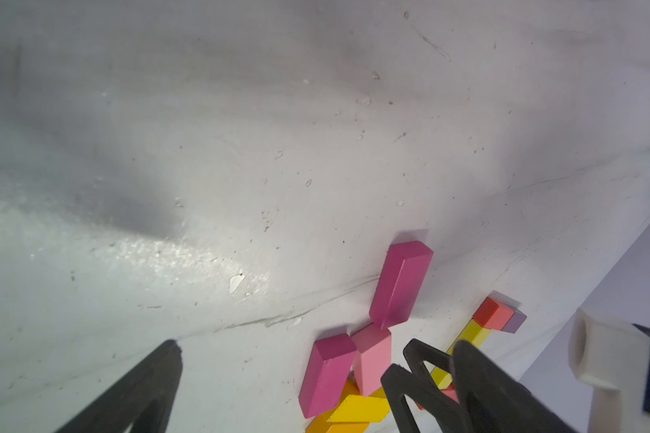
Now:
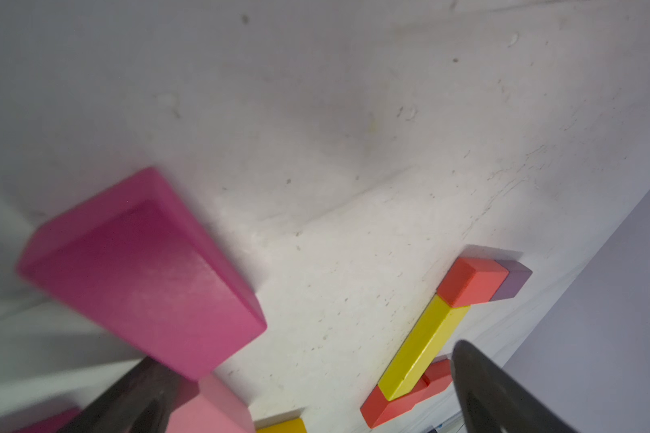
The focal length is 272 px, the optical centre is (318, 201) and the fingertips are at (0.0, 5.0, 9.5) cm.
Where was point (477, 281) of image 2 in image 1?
[497, 314]
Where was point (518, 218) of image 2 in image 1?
[521, 279]
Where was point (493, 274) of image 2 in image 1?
[506, 311]
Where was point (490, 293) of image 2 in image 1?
[502, 324]
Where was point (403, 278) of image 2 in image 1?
[461, 303]
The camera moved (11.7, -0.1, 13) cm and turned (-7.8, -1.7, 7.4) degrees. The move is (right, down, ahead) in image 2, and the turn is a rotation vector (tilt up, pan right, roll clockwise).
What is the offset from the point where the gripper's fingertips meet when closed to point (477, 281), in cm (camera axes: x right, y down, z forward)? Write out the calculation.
In image 1: (497, 314)
Lens distortion: small
With the camera's turn undone = (497, 314) rotated by (7.8, 1.7, -7.4) degrees = (512, 251)
Parallax in x = 512 − 477 = 35 px
Pixels from centre = 512 − 318 = 194 px
Depth = (focal length × move right − pixels from centre × move ahead) ÷ parallax = (272 × 11.7 − 194 × 13) ÷ 35 = (3182.4 − 2522) ÷ 35 = 660.4 ÷ 35 = 18.9 cm
Right of the camera ≈ 11.1 cm
Down from the camera ≈ 5.2 cm
Offset = (right, down, depth) − fingertips = (11.1, 5.2, 18.9) − (0.0, 5.0, 9.5) = (11.1, 0.2, 9.4) cm
Between the fingers? no
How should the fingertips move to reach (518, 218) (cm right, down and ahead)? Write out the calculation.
In image 1: (521, 279)
Lens distortion: small
With the camera's turn undone = (521, 279) rotated by (7.8, 1.7, -7.4) degrees = (535, 215)
Parallax in x = 535 − 518 = 17 px
Pixels from centre = 535 − 318 = 217 px
Depth = (focal length × move right − pixels from centre × move ahead) ÷ parallax = (272 × 11.7 − 217 × 13) ÷ 17 = (3182.4 − 2821) ÷ 17 = 361.4 ÷ 17 = 21.3 cm
Right of the camera = (x − centre x) × depth ÷ focal length = (518 − 318) × 21.3 ÷ 272 = 15.7 cm
Down from the camera = (y − centre y) × depth ÷ focal length = (218 − 201) × 21.3 ÷ 272 = 1.3 cm
Offset = (right, down, depth) − fingertips = (15.7, 1.3, 21.3) − (0.0, 5.0, 9.5) = (15.7, -3.7, 11.8) cm
Between the fingers? no
